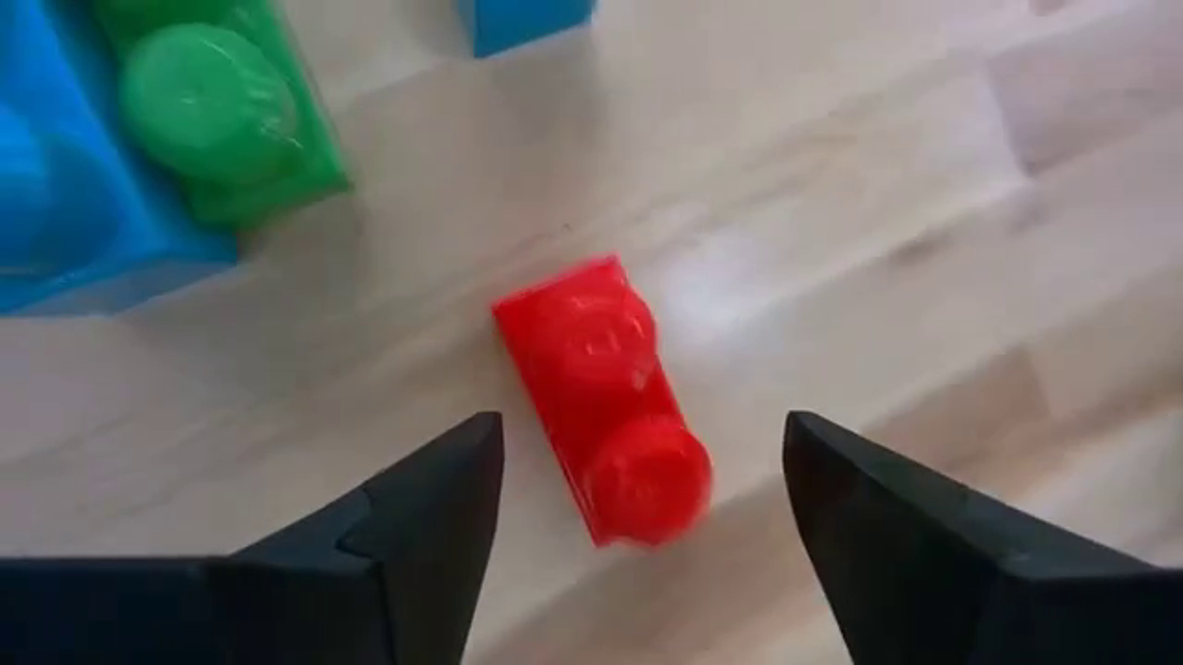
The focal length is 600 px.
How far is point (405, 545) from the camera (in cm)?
6.3
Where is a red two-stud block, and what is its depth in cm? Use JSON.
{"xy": [601, 399], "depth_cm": 12.1}
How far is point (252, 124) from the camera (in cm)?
10.6
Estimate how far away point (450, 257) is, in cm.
14.8
